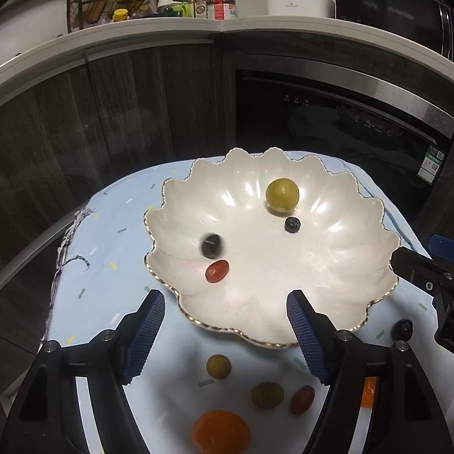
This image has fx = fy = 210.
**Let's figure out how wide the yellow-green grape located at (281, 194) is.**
About 47 millimetres.

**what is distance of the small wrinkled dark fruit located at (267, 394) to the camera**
Depth: 140 millimetres.

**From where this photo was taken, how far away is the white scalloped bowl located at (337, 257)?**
Close to 243 millimetres.

